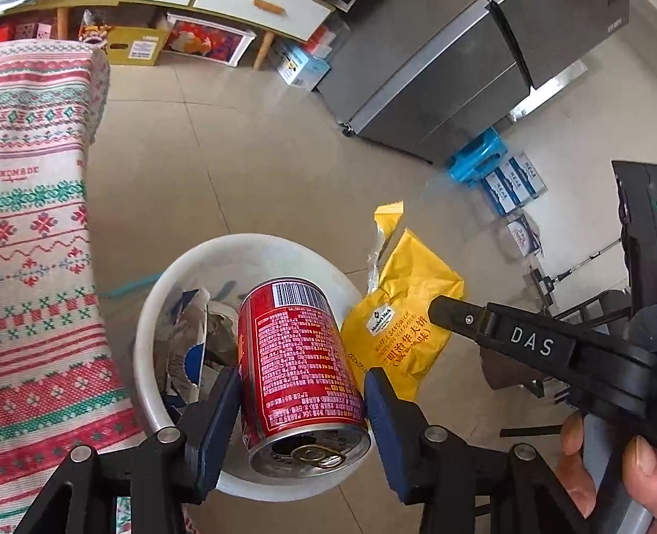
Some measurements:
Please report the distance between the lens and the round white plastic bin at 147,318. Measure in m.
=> 0.156 m
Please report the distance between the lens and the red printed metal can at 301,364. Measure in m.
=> 0.097 m
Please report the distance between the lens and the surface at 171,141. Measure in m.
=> 0.635 m
